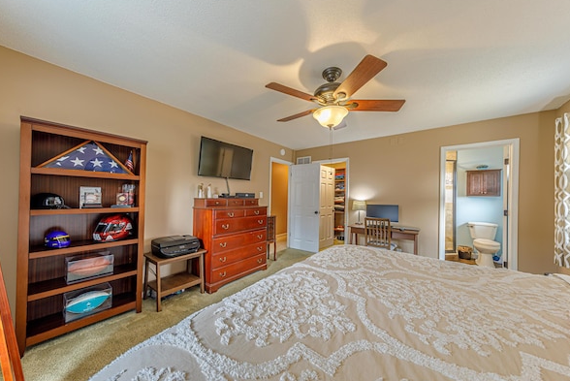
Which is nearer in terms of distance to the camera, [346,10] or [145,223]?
[346,10]

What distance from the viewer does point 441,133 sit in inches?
136

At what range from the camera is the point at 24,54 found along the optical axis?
1907mm

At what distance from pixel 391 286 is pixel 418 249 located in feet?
9.90

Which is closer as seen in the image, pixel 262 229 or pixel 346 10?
pixel 346 10

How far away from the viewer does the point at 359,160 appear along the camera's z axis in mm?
4322

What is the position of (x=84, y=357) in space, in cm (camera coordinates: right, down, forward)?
(-156, 131, 162)

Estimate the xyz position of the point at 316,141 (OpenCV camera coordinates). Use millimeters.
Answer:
(706, -1086, 4467)

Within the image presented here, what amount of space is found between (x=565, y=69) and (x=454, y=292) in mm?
2490

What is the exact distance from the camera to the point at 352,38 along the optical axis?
158 centimetres

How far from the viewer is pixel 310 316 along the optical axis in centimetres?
91

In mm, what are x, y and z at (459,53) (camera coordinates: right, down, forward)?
(1501, -1175, 1719)

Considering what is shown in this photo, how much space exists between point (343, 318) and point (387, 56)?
6.77ft

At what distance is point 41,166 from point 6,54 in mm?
1038

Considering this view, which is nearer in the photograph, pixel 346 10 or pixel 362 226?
pixel 346 10

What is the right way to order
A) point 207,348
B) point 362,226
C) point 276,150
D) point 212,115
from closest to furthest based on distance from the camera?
1. point 207,348
2. point 212,115
3. point 362,226
4. point 276,150

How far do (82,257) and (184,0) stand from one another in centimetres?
242

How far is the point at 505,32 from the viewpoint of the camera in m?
1.49

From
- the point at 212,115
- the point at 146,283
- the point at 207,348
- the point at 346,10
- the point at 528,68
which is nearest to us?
the point at 207,348

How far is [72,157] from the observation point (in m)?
1.93

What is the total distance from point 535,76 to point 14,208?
5051 mm

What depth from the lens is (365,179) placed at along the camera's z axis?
424 cm

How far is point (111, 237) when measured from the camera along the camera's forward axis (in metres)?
2.11
